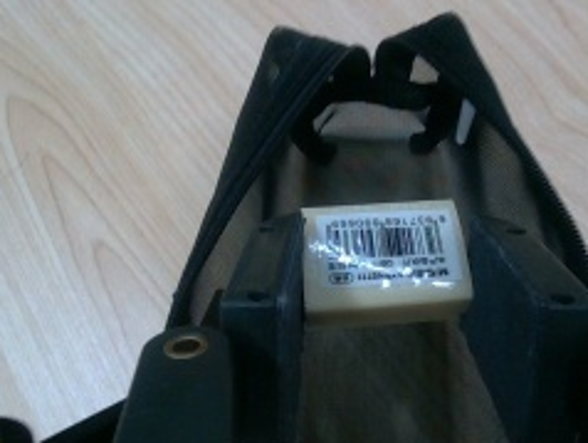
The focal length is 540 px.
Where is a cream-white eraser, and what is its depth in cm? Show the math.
Position in the image: (386, 256)
Endpoints: (382, 203), (389, 322)
Size in the image = √((389 − 382)² + (322 − 203)²) = 119 px
Actual size ≈ 2.0 cm
Distance = focal length × actual size ÷ size in the image = 540 × 2.0 ÷ 119 = 9.1 cm
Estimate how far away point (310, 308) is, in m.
0.089
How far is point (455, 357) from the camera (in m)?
0.181
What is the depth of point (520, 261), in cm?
8.1
